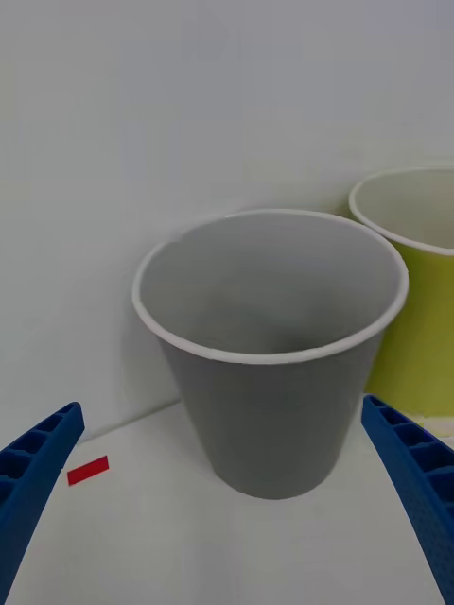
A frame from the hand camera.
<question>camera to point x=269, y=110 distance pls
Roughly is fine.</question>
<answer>13 inches</answer>
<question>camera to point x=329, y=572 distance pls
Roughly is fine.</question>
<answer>13 inches</answer>
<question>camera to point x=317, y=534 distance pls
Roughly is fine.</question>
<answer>14 inches</answer>
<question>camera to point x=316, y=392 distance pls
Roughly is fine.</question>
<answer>10 inches</answer>
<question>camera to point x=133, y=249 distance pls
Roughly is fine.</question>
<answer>14 inches</answer>
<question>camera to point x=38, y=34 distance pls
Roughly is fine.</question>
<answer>10 inches</answer>
